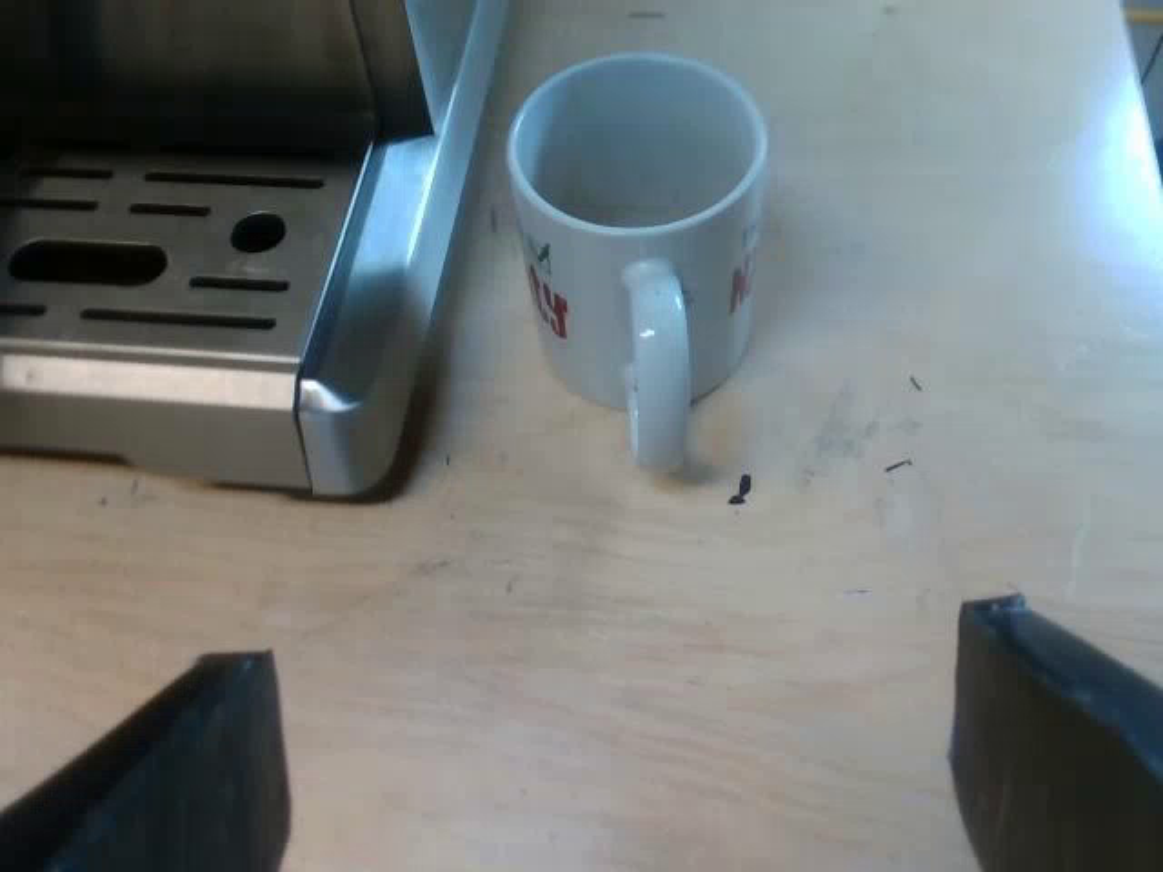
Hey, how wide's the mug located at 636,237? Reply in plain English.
The mug located at 636,237 measures 2.9 inches across.
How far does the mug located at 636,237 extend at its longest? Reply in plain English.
Based on the photo, the length of the mug located at 636,237 is estimated at 5.3 inches.
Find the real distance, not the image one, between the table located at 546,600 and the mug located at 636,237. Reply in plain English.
The mug located at 636,237 lies at a distance from the table located at 546,600 of about 4.8 inches.
